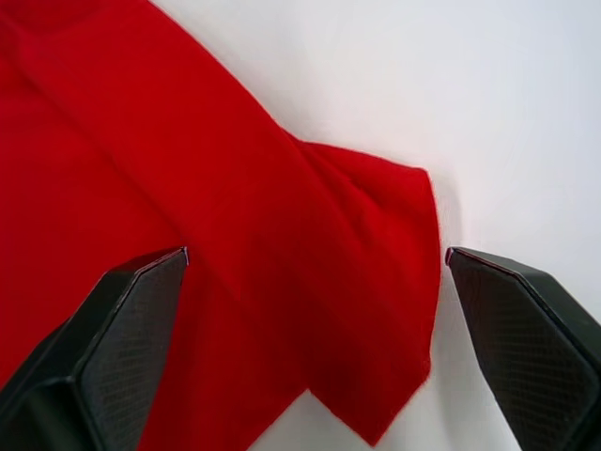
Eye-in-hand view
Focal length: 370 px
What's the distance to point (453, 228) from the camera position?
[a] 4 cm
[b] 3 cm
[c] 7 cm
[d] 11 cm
[d] 11 cm
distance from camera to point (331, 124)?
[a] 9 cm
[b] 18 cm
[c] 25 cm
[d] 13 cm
[d] 13 cm
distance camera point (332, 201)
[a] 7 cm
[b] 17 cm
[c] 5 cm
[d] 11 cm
[d] 11 cm
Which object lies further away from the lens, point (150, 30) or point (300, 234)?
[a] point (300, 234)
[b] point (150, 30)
[b] point (150, 30)
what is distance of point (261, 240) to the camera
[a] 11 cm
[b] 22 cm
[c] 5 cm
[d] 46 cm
[a] 11 cm
